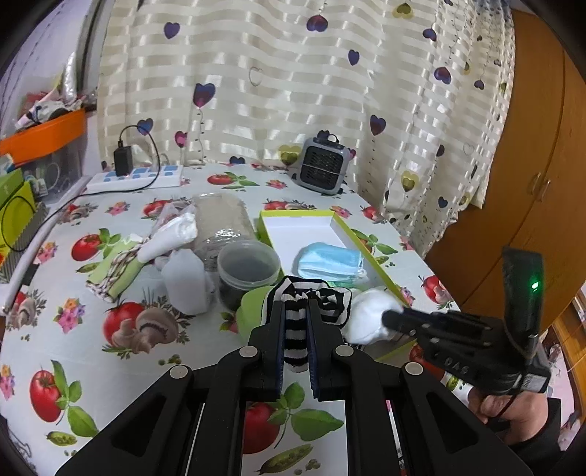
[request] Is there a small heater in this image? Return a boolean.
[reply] True
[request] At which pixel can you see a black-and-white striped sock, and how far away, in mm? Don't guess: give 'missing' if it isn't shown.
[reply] (297,330), 112 mm
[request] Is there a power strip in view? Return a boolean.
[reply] True
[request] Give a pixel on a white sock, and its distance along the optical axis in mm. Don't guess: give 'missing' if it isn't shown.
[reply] (366,315), 204 mm
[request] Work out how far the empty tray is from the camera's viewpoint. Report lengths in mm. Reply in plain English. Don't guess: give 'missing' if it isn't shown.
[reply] missing
